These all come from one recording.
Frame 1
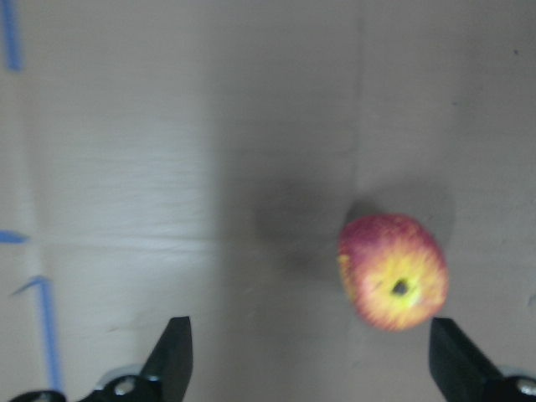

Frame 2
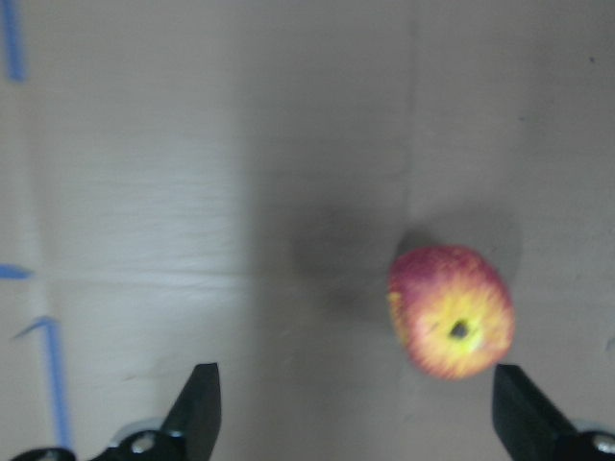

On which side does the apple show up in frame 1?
right
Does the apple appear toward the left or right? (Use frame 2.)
right
